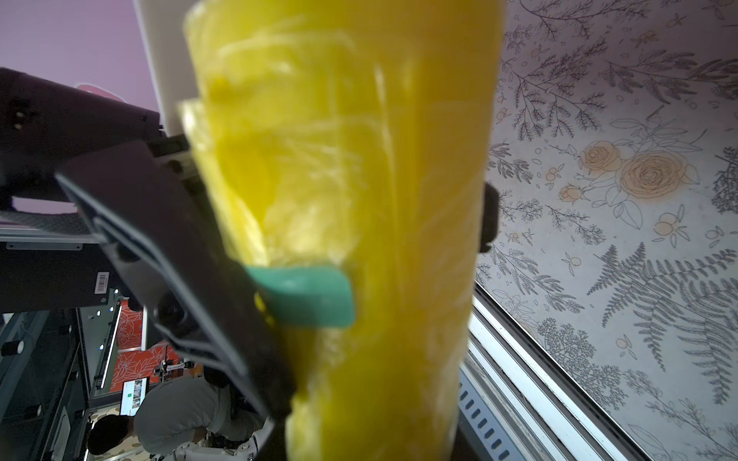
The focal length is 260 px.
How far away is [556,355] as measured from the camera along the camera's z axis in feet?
0.893

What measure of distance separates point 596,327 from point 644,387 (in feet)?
0.163

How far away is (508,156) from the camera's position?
0.326 m

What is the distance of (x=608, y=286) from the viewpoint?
0.244 m

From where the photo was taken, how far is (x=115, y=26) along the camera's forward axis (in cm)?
41.7

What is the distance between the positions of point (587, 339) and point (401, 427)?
0.291 m

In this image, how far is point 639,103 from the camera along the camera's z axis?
0.234 meters

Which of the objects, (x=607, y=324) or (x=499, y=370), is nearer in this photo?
(x=607, y=324)

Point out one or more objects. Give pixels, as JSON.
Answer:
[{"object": "roll", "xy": [359, 160]}]

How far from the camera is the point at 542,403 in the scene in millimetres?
280

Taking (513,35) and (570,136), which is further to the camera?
(513,35)

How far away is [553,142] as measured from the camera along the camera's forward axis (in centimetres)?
28.7

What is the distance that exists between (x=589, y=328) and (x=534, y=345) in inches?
2.37

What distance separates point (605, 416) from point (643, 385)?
0.044 m

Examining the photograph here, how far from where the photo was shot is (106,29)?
41.3cm

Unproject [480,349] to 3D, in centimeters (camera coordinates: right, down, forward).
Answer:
(15.3, 15.2, 34.0)

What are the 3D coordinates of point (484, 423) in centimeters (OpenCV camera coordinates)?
(15.3, 23.4, 32.8)

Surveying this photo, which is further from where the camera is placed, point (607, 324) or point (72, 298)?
point (72, 298)
